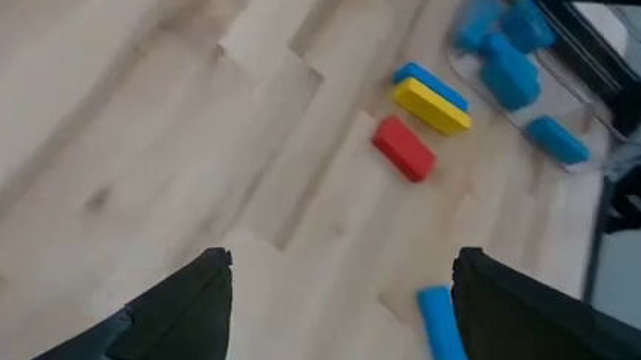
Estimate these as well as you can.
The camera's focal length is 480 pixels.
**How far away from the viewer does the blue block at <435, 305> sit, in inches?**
approximately 15.7 in

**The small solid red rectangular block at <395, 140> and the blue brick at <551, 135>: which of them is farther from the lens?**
the blue brick

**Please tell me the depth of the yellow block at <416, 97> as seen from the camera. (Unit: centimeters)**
approximately 44.1 cm

